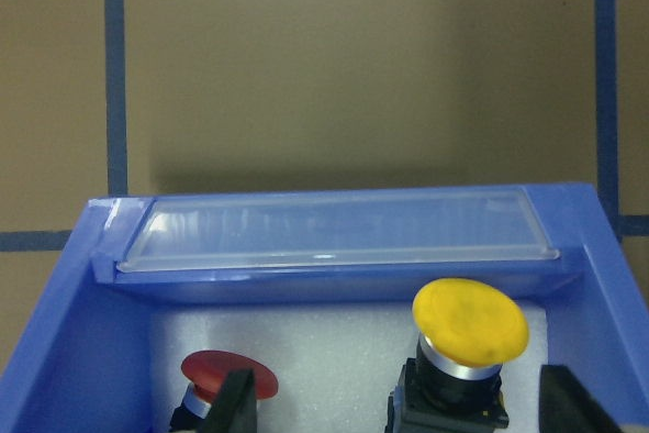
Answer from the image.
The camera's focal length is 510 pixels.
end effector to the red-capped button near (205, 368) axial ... 1.2 inches.
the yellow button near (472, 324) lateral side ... Right.
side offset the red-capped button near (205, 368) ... Left by 2.7 inches.
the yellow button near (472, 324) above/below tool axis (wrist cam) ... Up by 0.7 inches.
